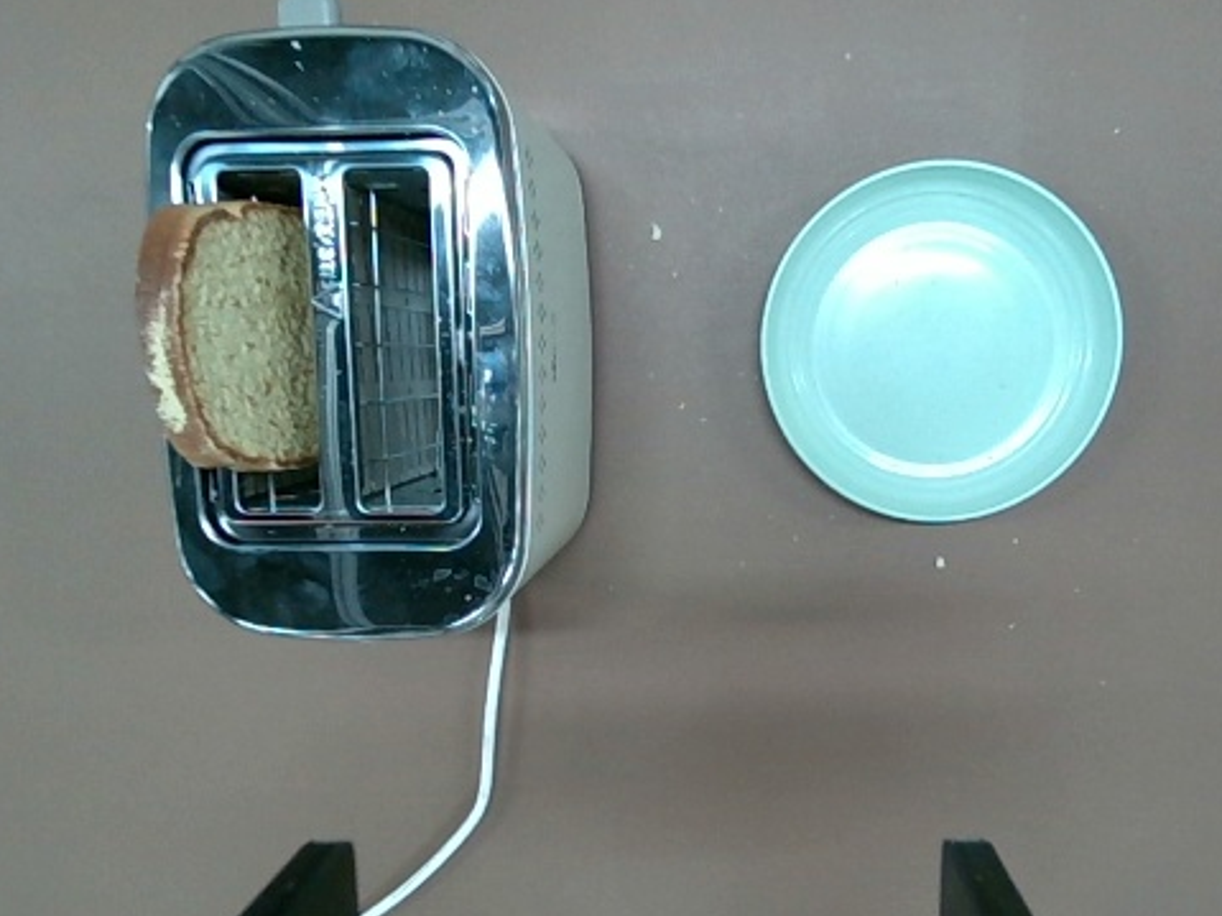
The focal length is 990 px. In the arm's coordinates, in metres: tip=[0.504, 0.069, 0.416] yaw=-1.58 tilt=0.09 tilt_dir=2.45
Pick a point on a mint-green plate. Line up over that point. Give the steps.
Mint-green plate: at (942, 312)
Spot straight below the gripper: (738, 480)
Gap right in the picture ≈ 0.117 m
Gap up in the picture ≈ 0.095 m
Picture right, in the arm's axes = (cos(yaw), sin(yaw)) = (cos(-1.58), sin(-1.58)) = (-0.009, -1.000)
Picture up, in the arm's axes = (-sin(yaw), cos(yaw)) = (1.000, -0.009)
Move = gap right × picture right + gap up × picture up = 0.117 × (-0.009, -1.000) + 0.095 × (1.000, -0.009) = (0.094, -0.118) m
Goal = tip + move = (0.504, 0.069) + (0.094, -0.118) = (0.598, -0.049) m
Distance to move = √(0.094² + (-0.118)²) = 0.151 m
Lined up already (within 0.02 m)? 0.151 ≥ 0.02, so no
